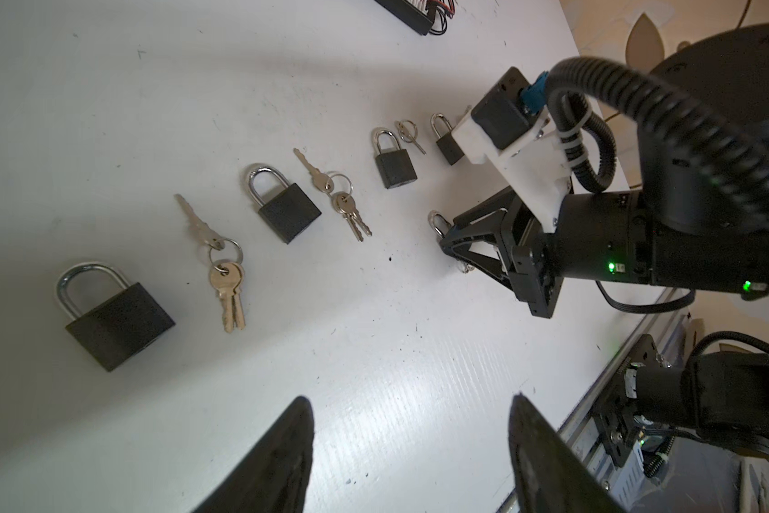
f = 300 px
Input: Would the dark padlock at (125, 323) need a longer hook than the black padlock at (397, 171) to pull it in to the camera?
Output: no
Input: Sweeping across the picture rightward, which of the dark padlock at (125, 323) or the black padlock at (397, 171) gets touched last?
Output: the black padlock
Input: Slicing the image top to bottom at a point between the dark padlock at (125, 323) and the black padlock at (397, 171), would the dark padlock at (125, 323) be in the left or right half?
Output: left
